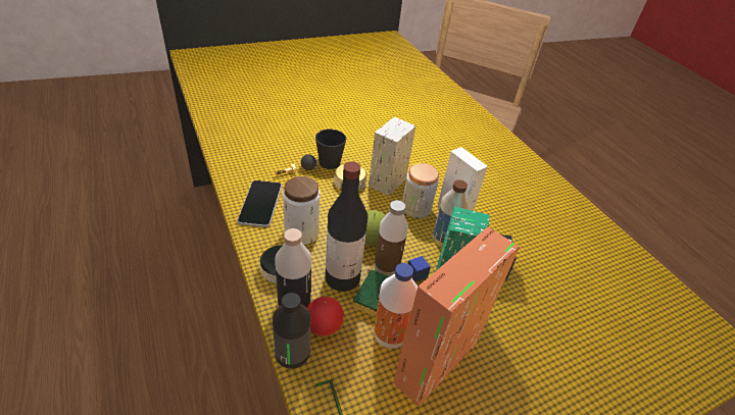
Q1. Is it the box at 391,155 or the spot at 376,320 that's farther from the camera?
A1. box at 391,155

Q2. Range to the cup at 330,153 in centimetres?
A2. 123.9

Q3. Tell me how far into the scene the bottle at 395,307 sits, measured from the camera. Answer in centimetres.
A3. 81.3

Q4. Depth of the spot at 301,333 from the viewer in centimetres?
A4. 78.8

Q5. The spot at 50,268 or the spot at 408,190, which one's closer?
A5. spot at 408,190

Q6. what is distance of the spot at 361,276 to the camera
Answer in centimetres.
A6. 102.1

Q7. Estimate the distance from the camera to the spot at 209,205. Answer in centimetres.
A7. 207.2

Q8. Give me the range from the camera to the spot at 276,188. Answer in centimetres.
A8. 119.7

